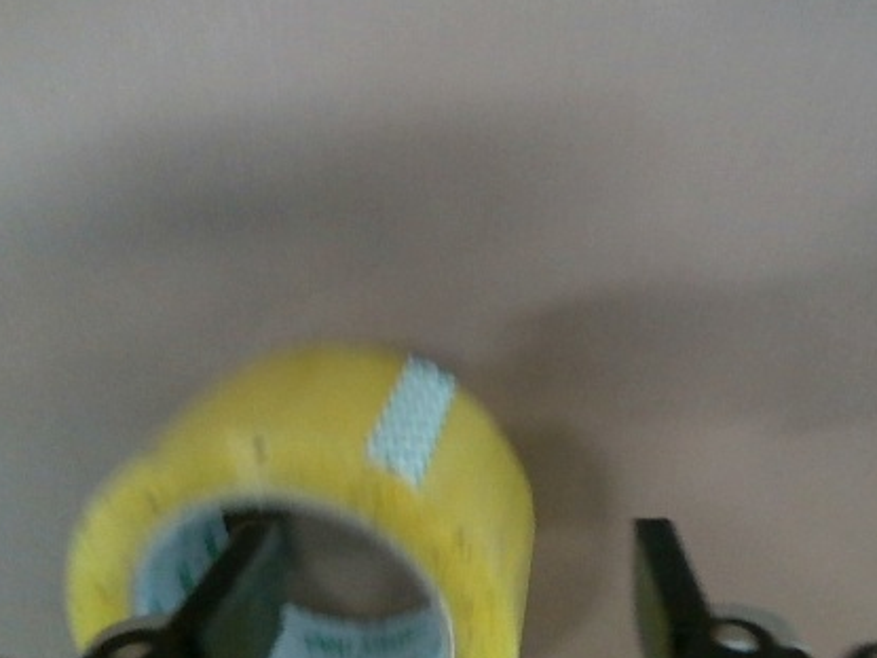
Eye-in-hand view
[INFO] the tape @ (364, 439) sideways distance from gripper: Left by 20 millimetres
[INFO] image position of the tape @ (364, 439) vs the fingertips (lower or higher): Higher
